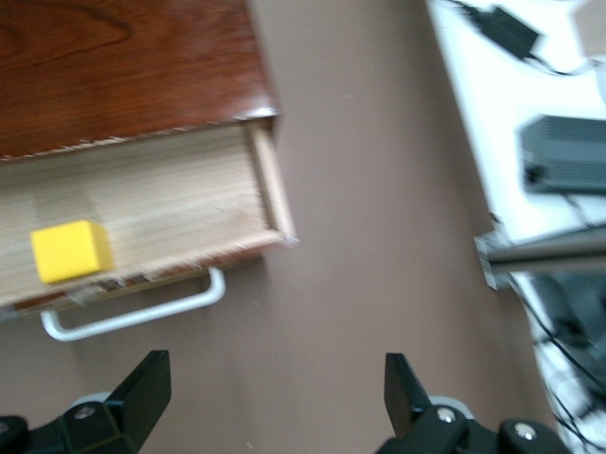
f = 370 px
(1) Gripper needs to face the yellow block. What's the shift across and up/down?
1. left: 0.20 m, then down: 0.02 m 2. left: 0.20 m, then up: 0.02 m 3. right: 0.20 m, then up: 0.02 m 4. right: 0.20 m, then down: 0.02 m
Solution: 2
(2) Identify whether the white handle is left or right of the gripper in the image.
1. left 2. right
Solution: 1
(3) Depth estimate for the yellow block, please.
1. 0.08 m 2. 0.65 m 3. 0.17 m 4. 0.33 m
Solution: 4
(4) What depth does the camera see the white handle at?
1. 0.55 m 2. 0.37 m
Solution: 2
